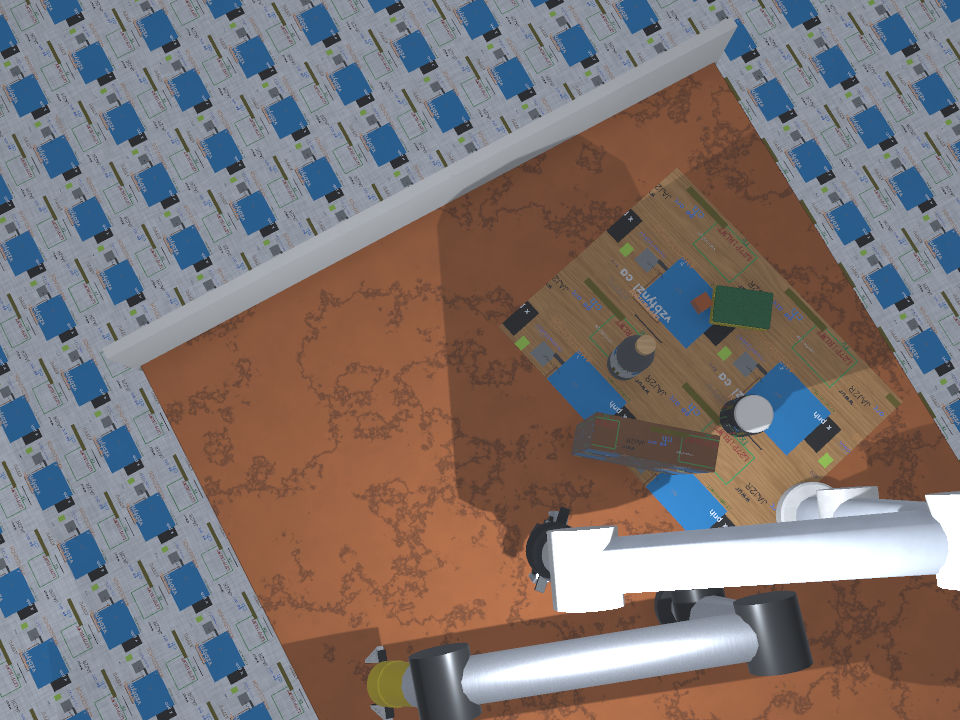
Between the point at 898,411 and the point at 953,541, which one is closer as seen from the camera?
the point at 953,541

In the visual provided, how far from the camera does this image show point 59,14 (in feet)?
8.583

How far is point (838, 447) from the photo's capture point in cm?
165.7

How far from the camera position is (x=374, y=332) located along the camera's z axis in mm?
1686

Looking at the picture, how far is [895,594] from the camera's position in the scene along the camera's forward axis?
63.93 inches

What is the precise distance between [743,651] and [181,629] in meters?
1.630

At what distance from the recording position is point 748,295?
1665 mm

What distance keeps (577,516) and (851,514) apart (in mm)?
474

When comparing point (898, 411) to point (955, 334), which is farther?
point (955, 334)

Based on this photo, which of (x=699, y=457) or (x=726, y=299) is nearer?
(x=699, y=457)

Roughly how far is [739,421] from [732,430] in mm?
58

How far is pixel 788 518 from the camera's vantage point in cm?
160.6

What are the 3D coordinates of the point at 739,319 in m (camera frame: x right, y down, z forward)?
(0.461, -0.072, 1.659)

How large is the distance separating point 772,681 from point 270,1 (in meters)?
2.156

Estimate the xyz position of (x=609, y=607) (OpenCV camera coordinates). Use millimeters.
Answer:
(158, 301, 1139)

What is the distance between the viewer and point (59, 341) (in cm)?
249.1

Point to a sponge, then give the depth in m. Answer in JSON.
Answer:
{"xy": [741, 308], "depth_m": 1.661}

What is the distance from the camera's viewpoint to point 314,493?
164.7 cm

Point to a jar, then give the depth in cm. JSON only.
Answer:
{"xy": [746, 415], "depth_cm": 156.0}
